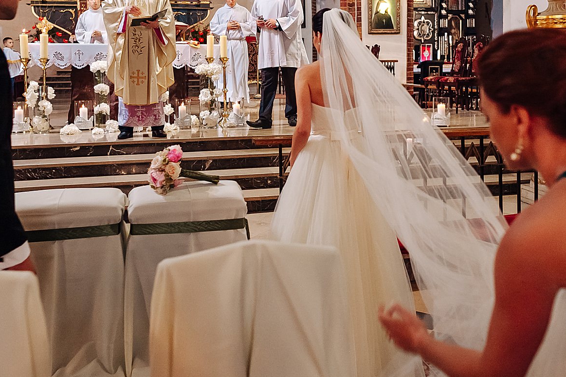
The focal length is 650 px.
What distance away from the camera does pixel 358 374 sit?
282 centimetres

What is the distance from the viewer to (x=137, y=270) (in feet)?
10.1

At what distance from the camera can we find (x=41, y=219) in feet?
9.23

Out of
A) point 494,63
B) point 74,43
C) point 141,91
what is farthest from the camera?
point 74,43

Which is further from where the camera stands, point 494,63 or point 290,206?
point 290,206

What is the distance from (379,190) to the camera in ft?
9.31

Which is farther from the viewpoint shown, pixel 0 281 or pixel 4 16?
pixel 4 16

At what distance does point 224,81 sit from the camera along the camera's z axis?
369 inches

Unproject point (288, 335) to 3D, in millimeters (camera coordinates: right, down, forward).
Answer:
(15, 385, 1721)

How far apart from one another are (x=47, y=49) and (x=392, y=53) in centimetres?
612

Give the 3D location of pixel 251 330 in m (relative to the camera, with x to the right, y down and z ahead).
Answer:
(-0.08, 0.37, 1.73)

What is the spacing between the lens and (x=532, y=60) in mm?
1288

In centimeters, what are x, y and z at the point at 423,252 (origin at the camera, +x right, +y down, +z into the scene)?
(53, 24, 246)

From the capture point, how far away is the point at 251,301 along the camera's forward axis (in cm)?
170

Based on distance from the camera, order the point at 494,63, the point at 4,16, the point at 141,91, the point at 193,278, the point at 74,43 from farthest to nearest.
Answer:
1. the point at 74,43
2. the point at 141,91
3. the point at 4,16
4. the point at 193,278
5. the point at 494,63

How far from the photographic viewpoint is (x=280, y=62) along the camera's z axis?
8.70 m

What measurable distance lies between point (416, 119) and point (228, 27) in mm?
7474

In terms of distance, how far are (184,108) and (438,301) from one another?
6.98m

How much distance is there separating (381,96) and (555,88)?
5.79 ft

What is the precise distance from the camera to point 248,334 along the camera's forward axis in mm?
1729

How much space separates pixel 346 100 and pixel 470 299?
4.27 feet

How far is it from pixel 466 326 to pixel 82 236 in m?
1.69

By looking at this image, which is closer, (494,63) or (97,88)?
(494,63)
